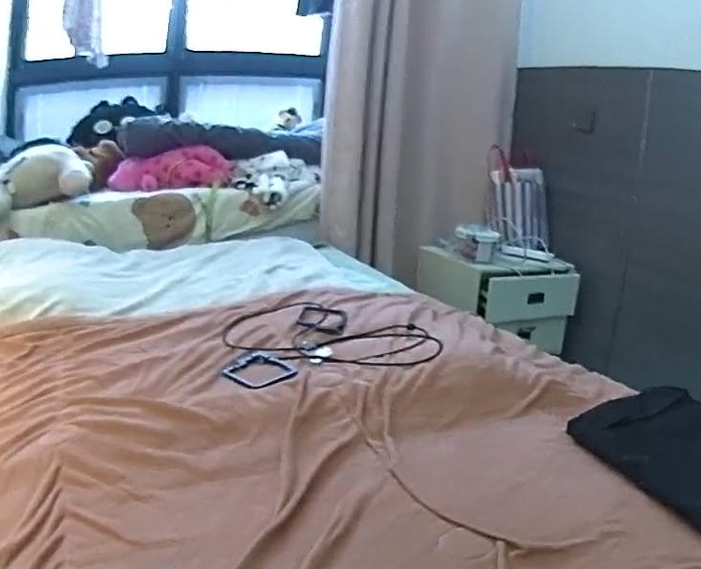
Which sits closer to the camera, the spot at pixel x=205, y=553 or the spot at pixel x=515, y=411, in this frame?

the spot at pixel x=205, y=553

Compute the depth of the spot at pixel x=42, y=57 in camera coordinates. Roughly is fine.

about 2.1 m

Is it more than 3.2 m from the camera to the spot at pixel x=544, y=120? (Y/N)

N

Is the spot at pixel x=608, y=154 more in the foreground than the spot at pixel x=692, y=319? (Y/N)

N

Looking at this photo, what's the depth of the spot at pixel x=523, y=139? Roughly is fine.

about 2.1 m

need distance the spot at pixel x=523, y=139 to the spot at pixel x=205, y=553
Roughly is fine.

about 2.0 m

